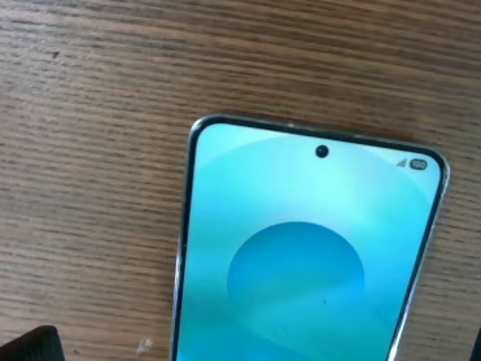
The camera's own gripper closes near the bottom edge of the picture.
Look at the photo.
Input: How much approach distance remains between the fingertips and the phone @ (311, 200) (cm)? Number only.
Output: 3.3
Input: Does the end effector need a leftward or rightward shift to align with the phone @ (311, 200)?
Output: right
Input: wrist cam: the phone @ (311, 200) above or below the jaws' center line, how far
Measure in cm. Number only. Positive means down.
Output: -2.1
